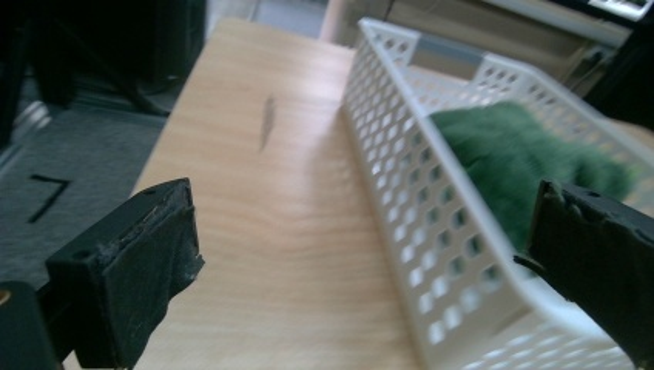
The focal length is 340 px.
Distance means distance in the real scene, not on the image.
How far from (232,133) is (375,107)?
4.44 inches

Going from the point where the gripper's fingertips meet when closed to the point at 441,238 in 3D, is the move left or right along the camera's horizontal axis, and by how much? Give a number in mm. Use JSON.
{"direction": "right", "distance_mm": 46}

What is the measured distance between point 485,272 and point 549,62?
6.471ft

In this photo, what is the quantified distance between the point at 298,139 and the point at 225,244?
123 mm

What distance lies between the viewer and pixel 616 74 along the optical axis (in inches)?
53.05

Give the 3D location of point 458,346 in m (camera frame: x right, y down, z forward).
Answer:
(0.057, 0.069, 0.143)

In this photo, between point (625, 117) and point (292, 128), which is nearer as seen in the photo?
point (292, 128)

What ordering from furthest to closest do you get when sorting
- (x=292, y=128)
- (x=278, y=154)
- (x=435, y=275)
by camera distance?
(x=292, y=128) → (x=278, y=154) → (x=435, y=275)

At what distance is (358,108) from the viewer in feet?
0.958

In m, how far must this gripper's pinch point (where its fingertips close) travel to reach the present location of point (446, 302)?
0.075

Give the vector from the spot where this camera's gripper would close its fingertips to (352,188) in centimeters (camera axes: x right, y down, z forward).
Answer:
(1.0, -0.5, 14.1)

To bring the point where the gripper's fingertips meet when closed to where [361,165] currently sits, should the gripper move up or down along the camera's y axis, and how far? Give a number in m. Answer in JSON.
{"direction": "up", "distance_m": 0.023}

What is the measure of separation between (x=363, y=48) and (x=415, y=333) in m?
0.227

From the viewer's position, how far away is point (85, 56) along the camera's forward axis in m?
1.103

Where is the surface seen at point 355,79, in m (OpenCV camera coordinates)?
(0.026, -0.096, 0.304)

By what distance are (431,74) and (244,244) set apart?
266mm

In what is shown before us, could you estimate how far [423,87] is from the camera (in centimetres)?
35.4

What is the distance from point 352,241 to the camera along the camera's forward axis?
0.709 ft

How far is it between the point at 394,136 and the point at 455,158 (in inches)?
1.80

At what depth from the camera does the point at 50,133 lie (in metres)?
1.070

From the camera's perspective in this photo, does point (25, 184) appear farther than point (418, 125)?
Yes

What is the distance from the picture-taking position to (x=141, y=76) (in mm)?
1279

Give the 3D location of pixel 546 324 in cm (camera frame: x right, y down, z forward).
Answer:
(7.5, 4.7, 11.3)

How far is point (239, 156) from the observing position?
245 millimetres

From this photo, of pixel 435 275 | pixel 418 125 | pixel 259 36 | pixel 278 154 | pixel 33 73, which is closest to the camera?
pixel 435 275

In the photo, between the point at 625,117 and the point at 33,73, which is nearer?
the point at 33,73

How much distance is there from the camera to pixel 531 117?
25.1 centimetres
